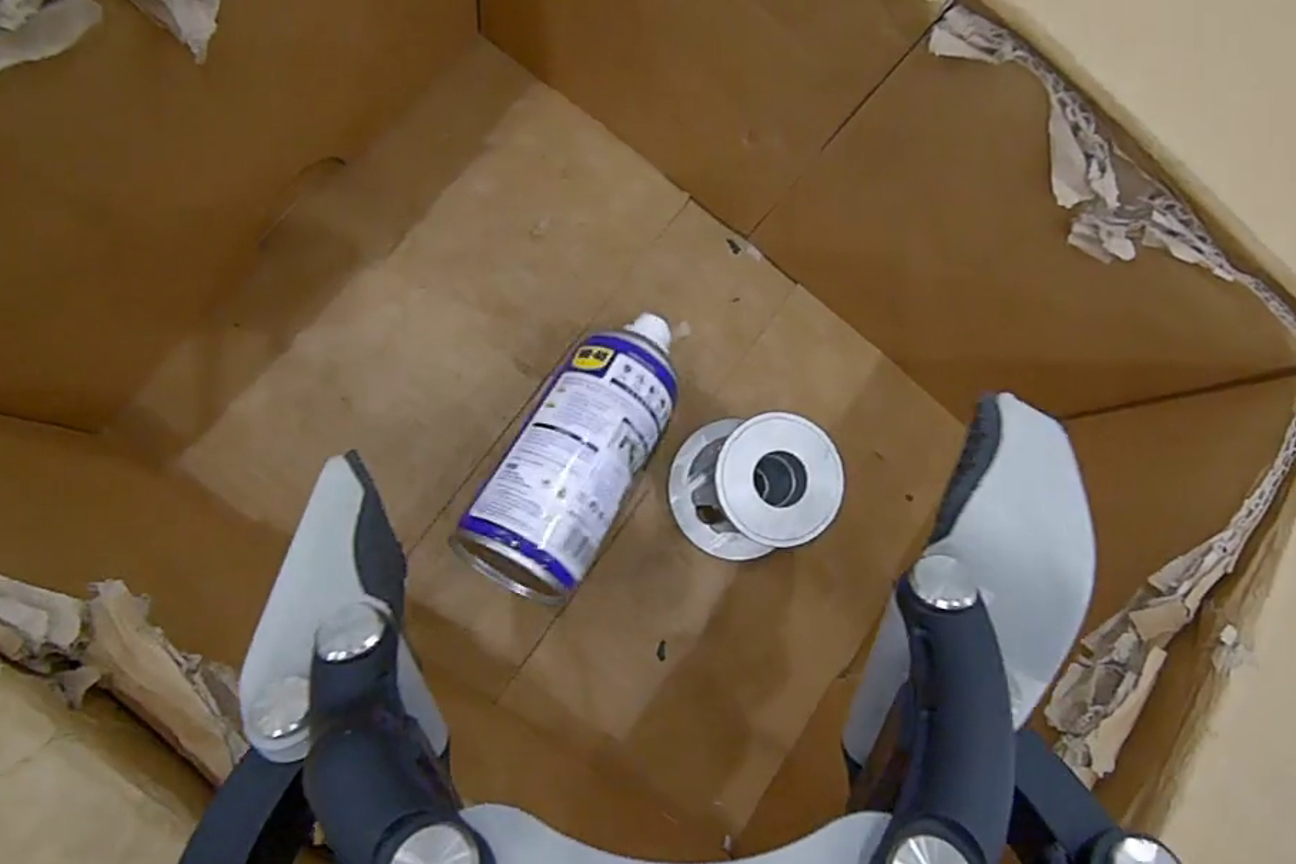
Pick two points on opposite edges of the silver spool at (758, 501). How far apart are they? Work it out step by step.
Actual size ≈ 4.5 cm
Endpoints: (746, 420), (766, 554)
Size in pixels = √((766 − 746)² + (554 − 420)²) = 135 px
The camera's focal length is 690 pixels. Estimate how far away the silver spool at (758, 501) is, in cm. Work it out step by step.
Depth = focal length × actual size / size in pixels = 690 × 4.5 / 135 = 23.0 cm
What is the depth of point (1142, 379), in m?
0.232
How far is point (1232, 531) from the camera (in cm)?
17.4
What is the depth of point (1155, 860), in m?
0.072
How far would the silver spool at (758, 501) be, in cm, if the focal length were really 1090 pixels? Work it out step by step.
Depth = focal length × actual size / size in pixels = 1090 × 4.5 / 135 = 36.3 cm
